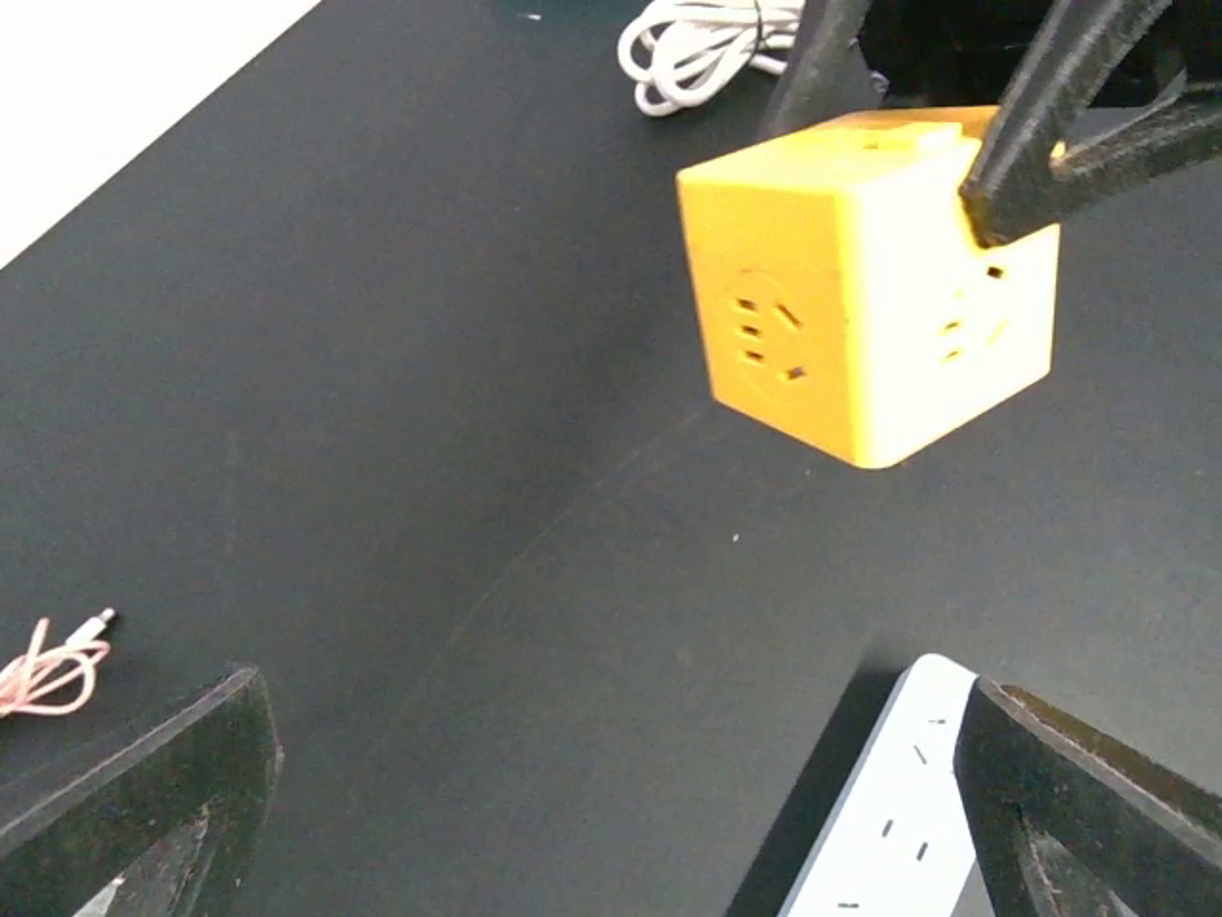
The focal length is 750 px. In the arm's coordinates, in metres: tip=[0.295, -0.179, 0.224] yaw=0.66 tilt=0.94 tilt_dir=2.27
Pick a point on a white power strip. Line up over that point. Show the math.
White power strip: at (892, 854)
Spot straight below the gripper: (652, 817)
Offset right in the image ≈ 0.081 m
Offset up in the image ≈ -0.013 m
Image right, in the arm's axes = (cos(yaw), sin(yaw)) = (cos(0.66), sin(0.66)) = (0.790, 0.613)
Image up, in the arm's axes = (-sin(yaw), cos(yaw)) = (-0.613, 0.790)
Move = offset right * image right + offset up * image up = 0.081 * (0.790, 0.613) + (-0.013) * (-0.613, 0.790) = (0.072, 0.039) m
New position = tip + move = (0.295, -0.179) + (0.072, 0.039) = (0.367, -0.140) m
Length of the move = sqrt(0.072^2 + 0.039^2) = 0.082 m
Lined up before the move (within 0.02 m)? 0.082 >= 0.02, so no
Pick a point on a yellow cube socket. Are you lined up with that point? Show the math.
Yellow cube socket: at (863, 329)
Spot straight below the gripper: (652, 817)
Offset right in the image ≈ 0.045 m
Offset up in the image ≈ 0.075 m
Image right, in the arm's axes = (cos(yaw), sin(yaw)) = (cos(0.66), sin(0.66)) = (0.790, 0.613)
Image up, in the arm's axes = (-sin(yaw), cos(yaw)) = (-0.613, 0.790)
Move = offset right * image right + offset up * image up = 0.045 * (0.790, 0.613) + 0.075 * (-0.613, 0.790) = (-0.010, 0.087) m
New position = tip + move = (0.295, -0.179) + (-0.010, 0.087) = (0.285, -0.092) m
Length of the move = sqrt((-0.010)^2 + 0.087^2) = 0.088 m
Lined up (within 0.02 m)? 0.088 >= 0.02, so no
